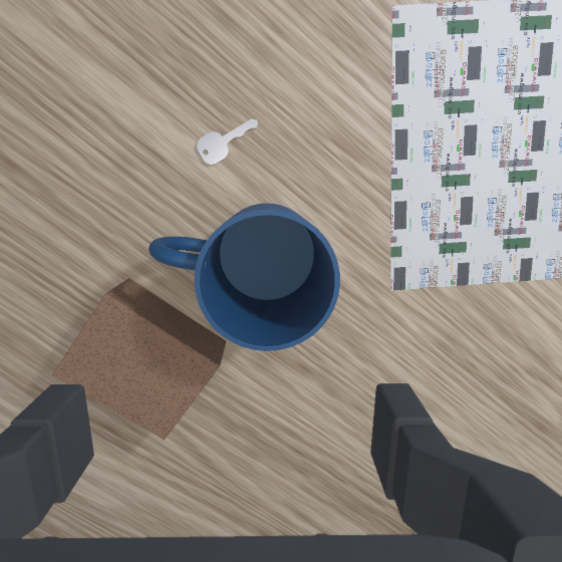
The camera depth at the mug at <260, 276> is 30.5cm.
By my estimate, the key at <221, 143> is 28.1cm from the camera.
The camera sees the box at <142, 357> at a depth of 27.1cm.
From the key at <221, 143> to the box at <142, 357> it is 16.8cm.
